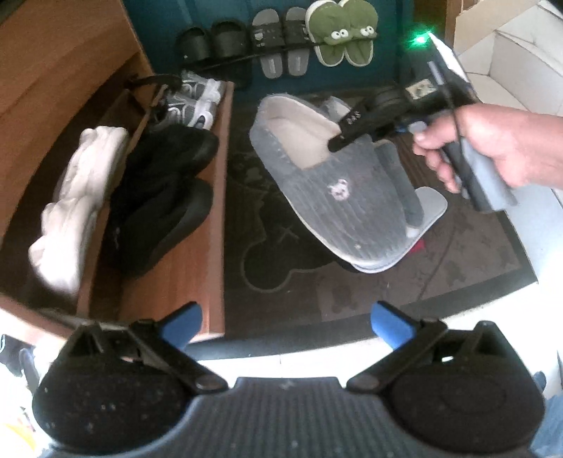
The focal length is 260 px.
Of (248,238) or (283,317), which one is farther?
(248,238)

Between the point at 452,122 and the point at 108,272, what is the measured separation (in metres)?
0.526

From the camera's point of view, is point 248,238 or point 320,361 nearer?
point 320,361

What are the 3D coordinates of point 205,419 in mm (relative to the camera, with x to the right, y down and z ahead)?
(-18, 37, 44)

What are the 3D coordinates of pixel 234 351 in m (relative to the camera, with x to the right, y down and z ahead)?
(-0.100, 0.202, 0.449)

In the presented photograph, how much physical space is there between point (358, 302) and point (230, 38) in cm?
80.0

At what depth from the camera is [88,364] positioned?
2.10 inches

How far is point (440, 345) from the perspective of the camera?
7.9cm

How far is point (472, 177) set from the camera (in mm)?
181

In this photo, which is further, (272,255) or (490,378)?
(272,255)

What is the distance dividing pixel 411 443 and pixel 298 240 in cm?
51.0

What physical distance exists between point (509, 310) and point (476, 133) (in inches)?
17.29

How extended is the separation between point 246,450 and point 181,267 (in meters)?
0.304

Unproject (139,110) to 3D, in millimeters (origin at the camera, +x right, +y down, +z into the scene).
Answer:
(-391, -345, 544)

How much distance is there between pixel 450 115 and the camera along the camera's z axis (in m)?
0.172

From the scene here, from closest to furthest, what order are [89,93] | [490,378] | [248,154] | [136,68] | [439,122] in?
[490,378] → [439,122] → [89,93] → [136,68] → [248,154]

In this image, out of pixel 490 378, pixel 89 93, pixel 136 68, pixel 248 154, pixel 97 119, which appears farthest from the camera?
pixel 248 154

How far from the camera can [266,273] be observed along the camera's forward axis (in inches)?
20.41

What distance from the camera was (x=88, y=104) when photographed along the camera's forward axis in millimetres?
368

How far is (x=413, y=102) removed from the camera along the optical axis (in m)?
0.188

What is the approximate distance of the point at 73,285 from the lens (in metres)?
0.204

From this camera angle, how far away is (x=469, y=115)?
6.22 inches

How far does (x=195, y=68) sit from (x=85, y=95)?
1.736 feet
